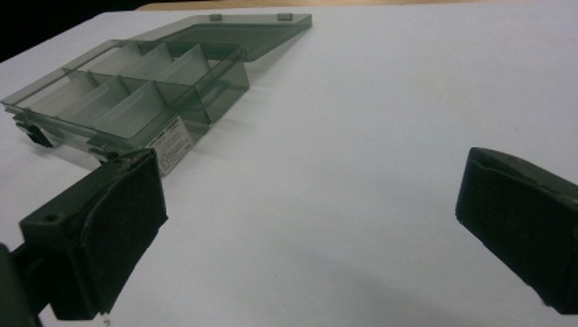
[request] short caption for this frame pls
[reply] Open compartment box near gripper jaws
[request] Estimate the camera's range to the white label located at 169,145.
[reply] 21.7 cm
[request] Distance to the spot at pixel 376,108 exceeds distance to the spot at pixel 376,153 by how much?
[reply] 3.3 cm
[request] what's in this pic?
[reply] A clear plastic organizer box with its lid open sits on a white surface at the upper left, with two black gripper jaws in the foreground.
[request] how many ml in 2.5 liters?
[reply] 2.5 liters is 2500 ml.
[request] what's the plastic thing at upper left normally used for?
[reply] Sorting and storing small parts
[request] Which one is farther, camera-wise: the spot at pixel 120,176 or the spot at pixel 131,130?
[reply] the spot at pixel 131,130
